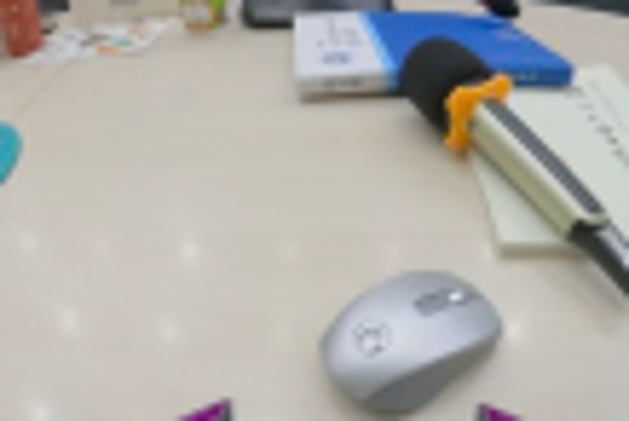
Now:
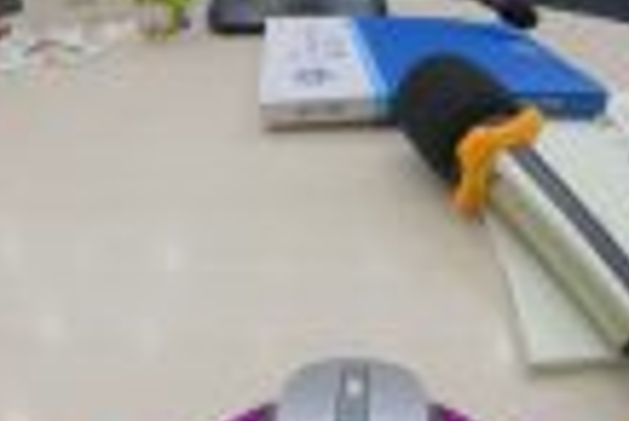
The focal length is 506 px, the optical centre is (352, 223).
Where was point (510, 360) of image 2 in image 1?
[487, 247]
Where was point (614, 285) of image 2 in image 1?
[559, 190]
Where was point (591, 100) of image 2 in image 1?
[559, 73]
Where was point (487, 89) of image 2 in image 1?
[469, 61]
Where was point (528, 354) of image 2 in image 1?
[498, 241]
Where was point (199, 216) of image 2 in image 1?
[254, 159]
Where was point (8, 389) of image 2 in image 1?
[112, 278]
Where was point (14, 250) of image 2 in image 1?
[105, 188]
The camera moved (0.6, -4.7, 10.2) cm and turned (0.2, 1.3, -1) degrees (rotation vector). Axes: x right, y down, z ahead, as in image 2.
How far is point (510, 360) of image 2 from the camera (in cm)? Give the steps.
Match in image 1: (487, 247)
Lens distortion: too large to triangulate
Depth ≈ 22.9 cm
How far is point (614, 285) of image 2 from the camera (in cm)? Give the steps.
Match in image 1: (559, 190)
Lens distortion: too large to triangulate
Depth ≈ 21.2 cm
